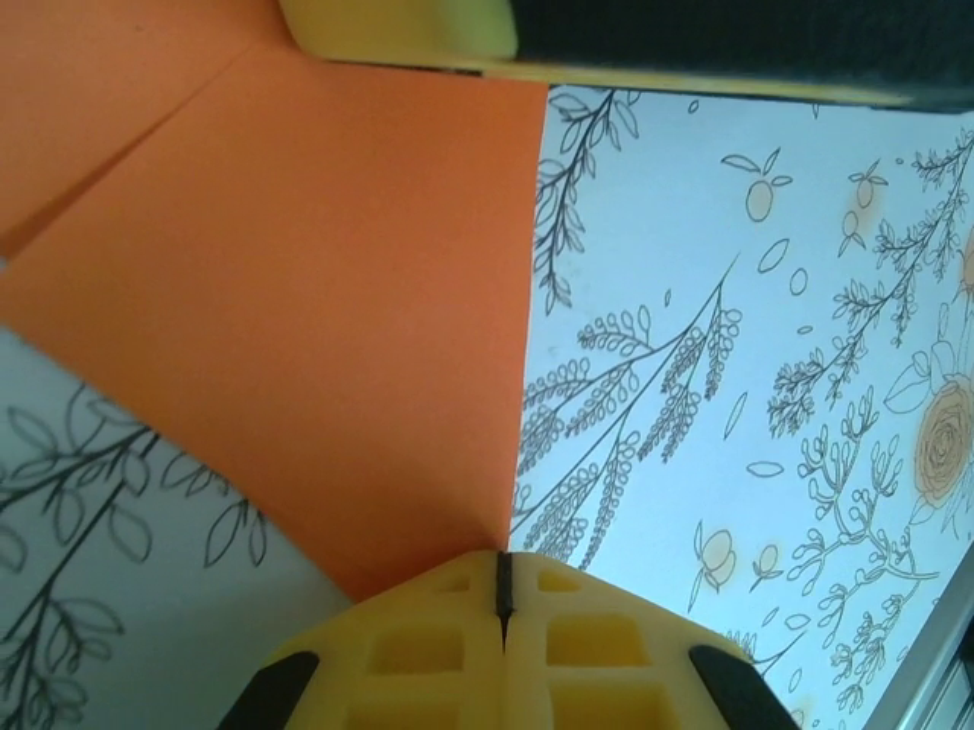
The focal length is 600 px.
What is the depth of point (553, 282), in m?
0.095
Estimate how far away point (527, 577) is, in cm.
8.1
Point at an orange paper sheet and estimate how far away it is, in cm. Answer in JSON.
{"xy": [292, 280], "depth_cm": 7.2}
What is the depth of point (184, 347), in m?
0.068
